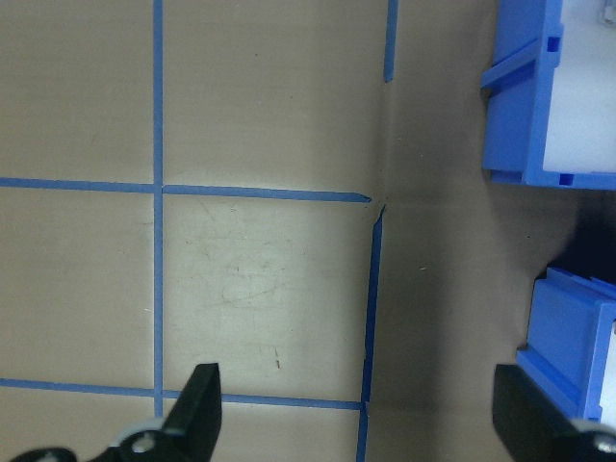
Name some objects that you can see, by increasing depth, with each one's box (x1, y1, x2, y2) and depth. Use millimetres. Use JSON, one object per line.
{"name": "blue plastic bin", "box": [481, 0, 616, 190], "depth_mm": 409}
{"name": "blue plastic bin", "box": [517, 269, 616, 426], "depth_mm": 411}

